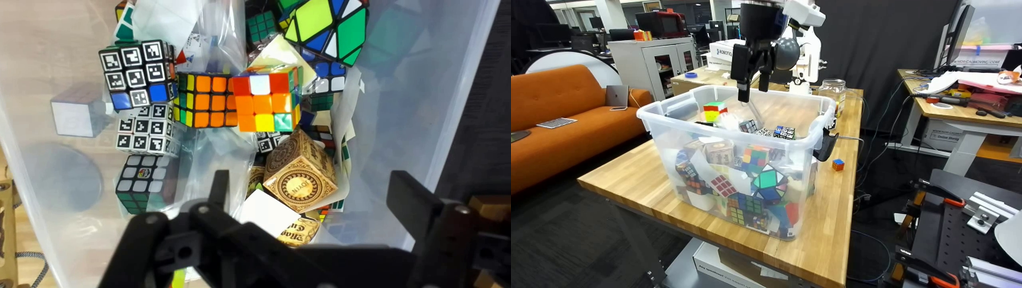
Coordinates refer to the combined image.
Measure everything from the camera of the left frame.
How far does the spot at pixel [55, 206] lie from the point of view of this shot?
0.229 metres
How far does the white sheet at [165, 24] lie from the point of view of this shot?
0.299 metres
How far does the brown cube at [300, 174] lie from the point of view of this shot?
0.308 metres
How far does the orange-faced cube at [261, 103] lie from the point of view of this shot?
0.282 metres
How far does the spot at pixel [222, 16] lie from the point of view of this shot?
0.311 metres
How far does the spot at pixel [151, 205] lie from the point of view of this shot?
0.321 metres
